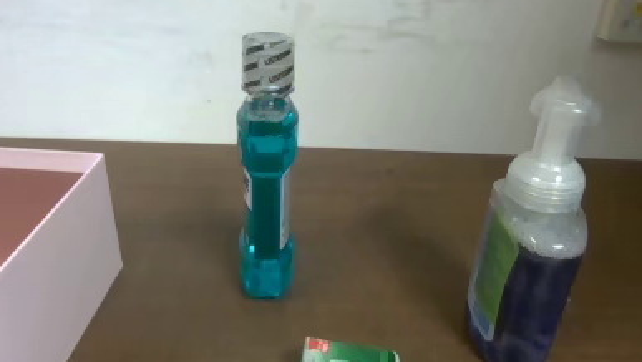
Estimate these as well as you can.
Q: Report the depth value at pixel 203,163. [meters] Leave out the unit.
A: 0.583
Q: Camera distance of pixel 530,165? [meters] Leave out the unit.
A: 0.299
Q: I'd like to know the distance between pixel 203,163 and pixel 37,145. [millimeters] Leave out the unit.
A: 194
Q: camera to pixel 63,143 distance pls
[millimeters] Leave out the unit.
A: 615
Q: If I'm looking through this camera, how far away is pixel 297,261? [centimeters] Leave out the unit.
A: 42.8
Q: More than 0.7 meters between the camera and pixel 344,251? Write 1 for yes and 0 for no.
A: 0
